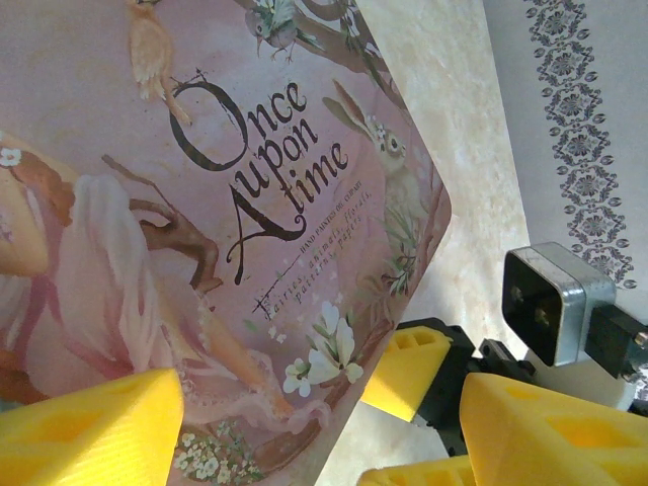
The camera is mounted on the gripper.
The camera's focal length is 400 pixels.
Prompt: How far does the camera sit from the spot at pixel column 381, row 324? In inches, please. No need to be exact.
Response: 6 inches.

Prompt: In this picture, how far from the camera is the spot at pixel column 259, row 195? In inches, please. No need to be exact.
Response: 5 inches.

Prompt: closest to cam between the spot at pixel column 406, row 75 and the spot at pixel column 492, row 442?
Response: The spot at pixel column 492, row 442.

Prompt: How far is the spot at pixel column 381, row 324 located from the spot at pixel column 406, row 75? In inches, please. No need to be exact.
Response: 12 inches.

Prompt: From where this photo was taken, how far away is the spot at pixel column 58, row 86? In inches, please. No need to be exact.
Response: 4 inches.

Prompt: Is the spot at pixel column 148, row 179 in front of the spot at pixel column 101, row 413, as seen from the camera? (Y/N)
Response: N.

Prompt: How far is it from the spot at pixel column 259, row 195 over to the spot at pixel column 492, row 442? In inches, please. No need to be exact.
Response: 4 inches.

